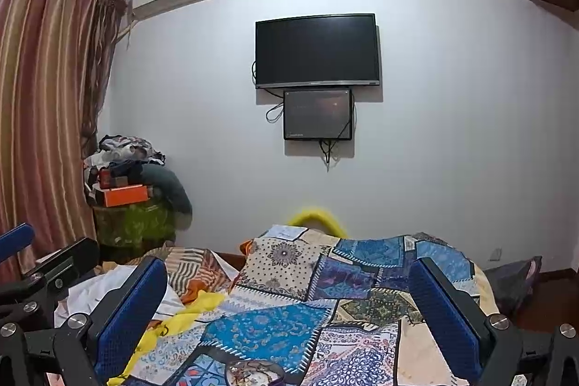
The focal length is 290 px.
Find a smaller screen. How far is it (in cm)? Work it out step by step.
Pixel: (317, 114)
Edges: (283, 114), (351, 114)
Size in pixels = 351 - 283 = 68 px
Actual size ~ 38.4 cm
Depth = focal length * actual size / size in pixels = 290 * 38.4 / 68 = 163.8 cm
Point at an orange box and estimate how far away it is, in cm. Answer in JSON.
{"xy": [127, 195], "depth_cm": 154.0}
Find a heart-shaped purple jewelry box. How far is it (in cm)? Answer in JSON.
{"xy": [255, 382], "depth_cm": 37.5}
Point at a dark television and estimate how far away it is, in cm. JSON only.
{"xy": [317, 51], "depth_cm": 153.2}
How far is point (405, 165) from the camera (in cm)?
156.2
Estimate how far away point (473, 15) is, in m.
1.289
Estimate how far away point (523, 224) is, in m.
1.383
